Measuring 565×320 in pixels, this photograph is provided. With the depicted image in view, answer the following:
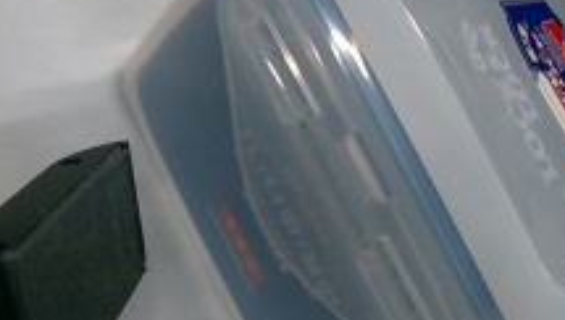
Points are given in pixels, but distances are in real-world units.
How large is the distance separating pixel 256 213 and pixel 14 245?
60mm

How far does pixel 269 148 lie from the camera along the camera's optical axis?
0.370 feet

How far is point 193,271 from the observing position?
0.14 metres

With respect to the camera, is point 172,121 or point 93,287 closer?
point 93,287

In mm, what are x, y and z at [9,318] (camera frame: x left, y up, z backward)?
(32, -19, -68)

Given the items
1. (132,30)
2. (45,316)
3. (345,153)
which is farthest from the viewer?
(132,30)

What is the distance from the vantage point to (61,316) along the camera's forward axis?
0.252ft

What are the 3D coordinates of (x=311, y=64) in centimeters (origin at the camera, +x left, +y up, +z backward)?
(-0.5, 1.7, -10.0)

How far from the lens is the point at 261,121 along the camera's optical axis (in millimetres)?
111

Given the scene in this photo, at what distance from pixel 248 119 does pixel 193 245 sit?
0.04 meters

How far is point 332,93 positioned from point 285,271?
4.3cm

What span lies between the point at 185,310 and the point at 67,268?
0.06 meters

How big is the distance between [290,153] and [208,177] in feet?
0.10

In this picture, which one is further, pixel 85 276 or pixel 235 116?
pixel 235 116

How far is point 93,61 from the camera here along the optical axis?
0.15 metres

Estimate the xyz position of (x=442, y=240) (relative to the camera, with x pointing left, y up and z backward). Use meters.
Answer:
(-0.027, -0.014, -0.094)

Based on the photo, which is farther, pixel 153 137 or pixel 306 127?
pixel 153 137

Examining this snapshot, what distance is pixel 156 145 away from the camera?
0.467 ft

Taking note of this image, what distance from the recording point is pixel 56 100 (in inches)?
5.38

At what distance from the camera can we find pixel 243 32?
10.7 centimetres

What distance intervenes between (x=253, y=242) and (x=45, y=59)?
0.217 feet

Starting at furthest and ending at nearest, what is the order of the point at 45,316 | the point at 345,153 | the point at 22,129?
the point at 22,129, the point at 345,153, the point at 45,316

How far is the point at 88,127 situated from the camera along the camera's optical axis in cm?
13.9
